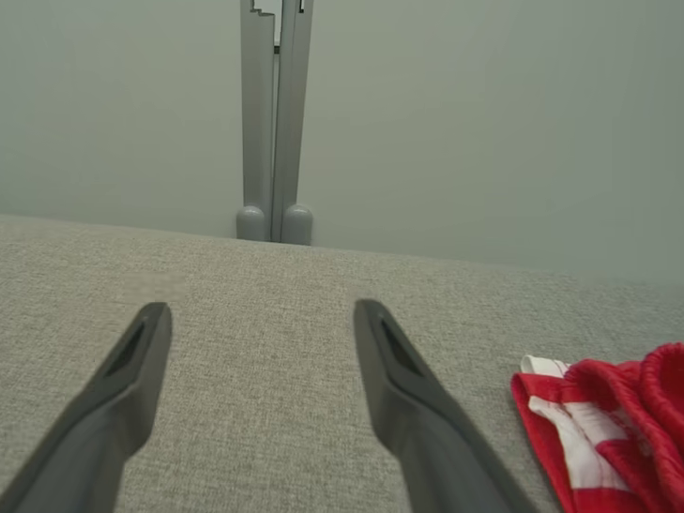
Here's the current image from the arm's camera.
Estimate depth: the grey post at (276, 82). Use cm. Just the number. 50.2
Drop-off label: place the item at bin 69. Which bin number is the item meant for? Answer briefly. Bin 69
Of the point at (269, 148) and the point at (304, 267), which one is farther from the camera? point at (269, 148)
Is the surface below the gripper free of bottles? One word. Yes
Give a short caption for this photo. Gripper over a grey fabric surface
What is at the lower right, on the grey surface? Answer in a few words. A red and white cloth
